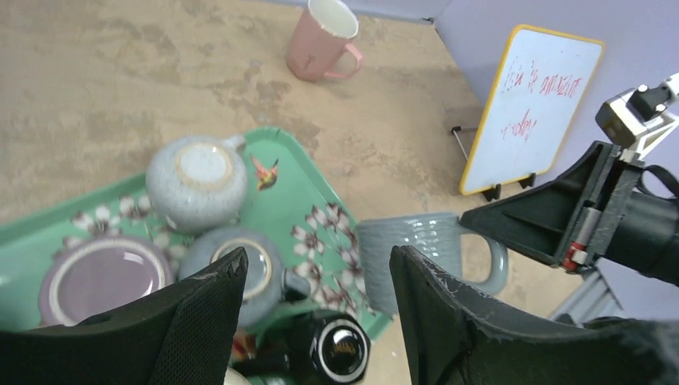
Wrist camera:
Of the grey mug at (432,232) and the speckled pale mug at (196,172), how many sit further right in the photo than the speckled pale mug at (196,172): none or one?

one

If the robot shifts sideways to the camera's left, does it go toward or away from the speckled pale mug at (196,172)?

toward

